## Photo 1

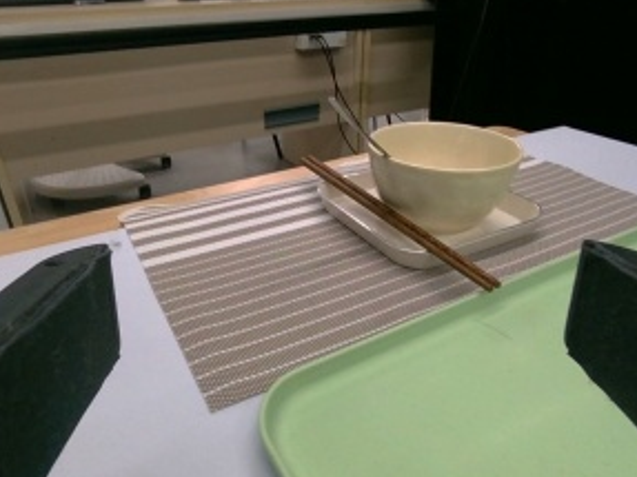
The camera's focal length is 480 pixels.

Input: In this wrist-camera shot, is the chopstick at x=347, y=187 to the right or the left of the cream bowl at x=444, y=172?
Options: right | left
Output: left
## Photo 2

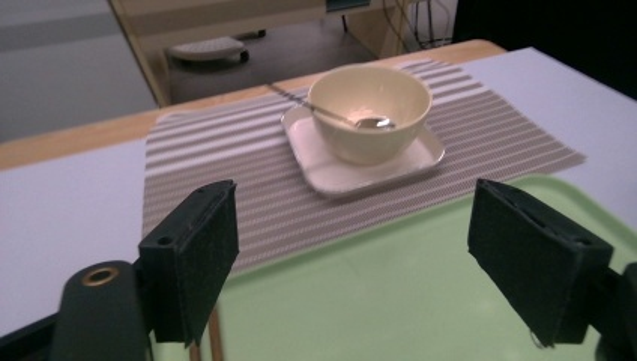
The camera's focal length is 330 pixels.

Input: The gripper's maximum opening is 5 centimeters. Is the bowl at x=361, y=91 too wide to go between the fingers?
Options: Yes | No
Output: Yes
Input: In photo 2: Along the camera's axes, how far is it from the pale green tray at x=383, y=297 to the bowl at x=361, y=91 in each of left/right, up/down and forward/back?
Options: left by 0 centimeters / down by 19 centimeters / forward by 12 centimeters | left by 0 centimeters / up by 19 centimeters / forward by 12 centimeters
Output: left by 0 centimeters / up by 19 centimeters / forward by 12 centimeters
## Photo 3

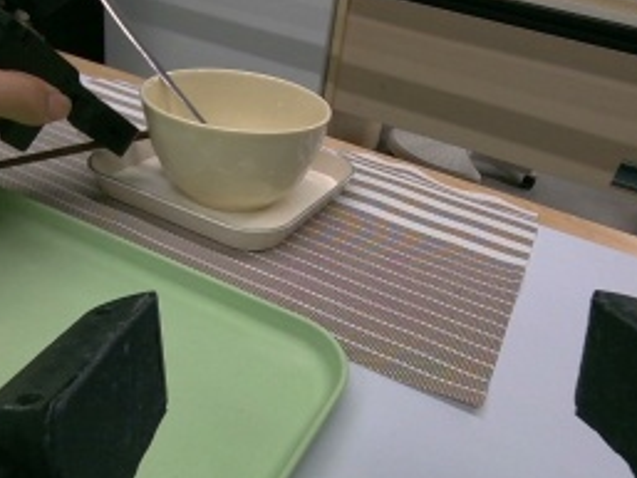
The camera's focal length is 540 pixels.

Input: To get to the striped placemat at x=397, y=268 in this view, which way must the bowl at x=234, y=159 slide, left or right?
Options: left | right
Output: right
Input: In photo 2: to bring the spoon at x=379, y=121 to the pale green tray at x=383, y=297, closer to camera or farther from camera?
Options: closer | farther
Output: closer
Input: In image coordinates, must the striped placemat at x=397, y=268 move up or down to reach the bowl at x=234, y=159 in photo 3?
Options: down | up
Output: up
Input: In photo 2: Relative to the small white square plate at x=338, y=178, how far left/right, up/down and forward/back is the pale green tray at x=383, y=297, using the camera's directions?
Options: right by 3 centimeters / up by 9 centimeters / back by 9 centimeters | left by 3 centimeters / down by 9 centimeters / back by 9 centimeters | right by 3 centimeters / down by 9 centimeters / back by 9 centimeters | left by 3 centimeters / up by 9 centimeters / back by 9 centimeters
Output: right by 3 centimeters / down by 9 centimeters / back by 9 centimeters
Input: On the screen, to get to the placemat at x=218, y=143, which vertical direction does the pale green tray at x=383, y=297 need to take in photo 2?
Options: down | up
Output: up
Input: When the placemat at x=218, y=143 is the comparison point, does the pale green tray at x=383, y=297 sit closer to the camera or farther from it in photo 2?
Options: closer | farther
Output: closer
